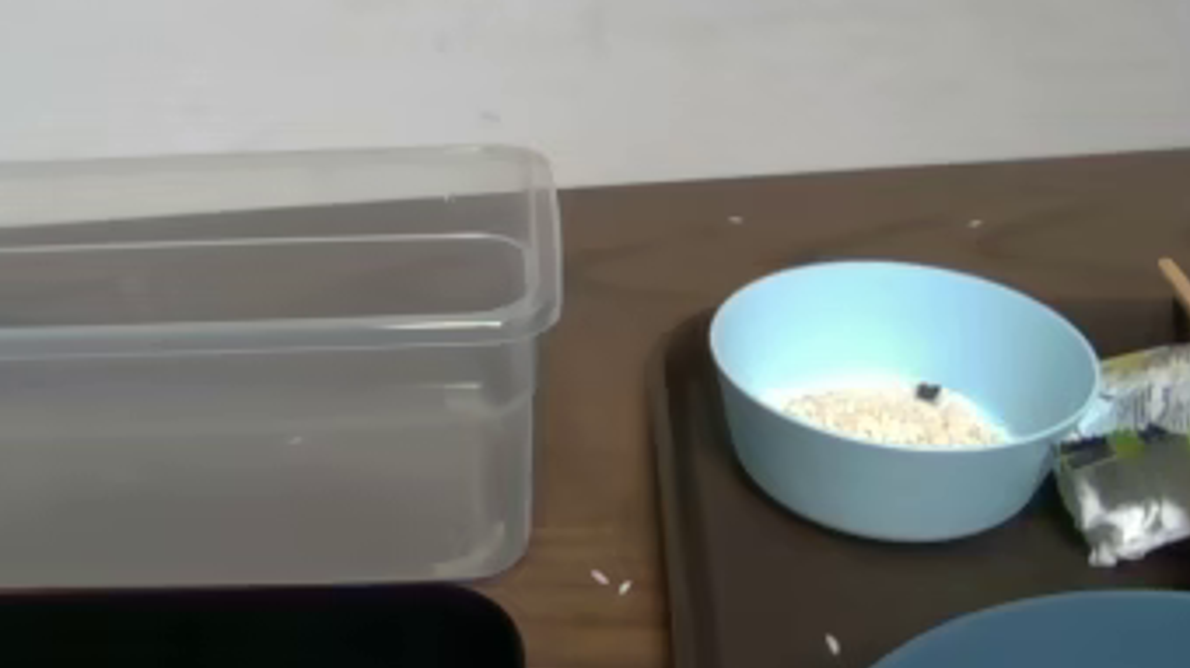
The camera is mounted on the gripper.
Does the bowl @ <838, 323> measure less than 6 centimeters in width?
No
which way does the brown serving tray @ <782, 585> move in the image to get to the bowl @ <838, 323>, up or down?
Up
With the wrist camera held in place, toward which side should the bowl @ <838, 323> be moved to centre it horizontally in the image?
Left
